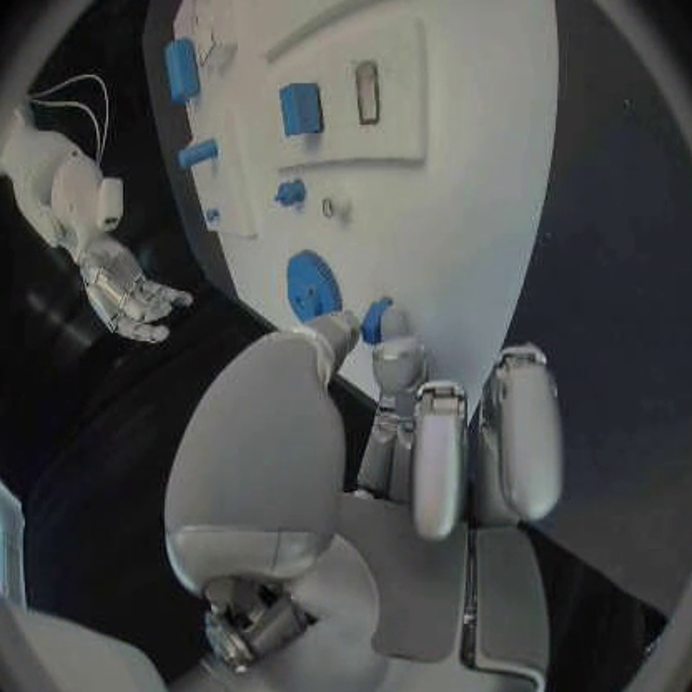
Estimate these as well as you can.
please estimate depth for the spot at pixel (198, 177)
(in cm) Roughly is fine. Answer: 23
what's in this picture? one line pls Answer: A wrist-camera view of a grey robot hand at a white table with blue parts on it, with another robot hand to the left.
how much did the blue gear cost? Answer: Can't tell from the photo.
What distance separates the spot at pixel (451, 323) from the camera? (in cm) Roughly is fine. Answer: 13
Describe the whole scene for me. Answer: A white table holds several blue parts, including a toothed wheel and a blocky piece, along with pale boards that have parts or cutouts on them. A large grey robot hand fills the foreground, and a second robot hand is off to the left. The surroundings are mostly black.
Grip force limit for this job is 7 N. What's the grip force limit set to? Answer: The grip force limit is 7 N.
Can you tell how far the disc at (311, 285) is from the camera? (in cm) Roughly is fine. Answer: 17
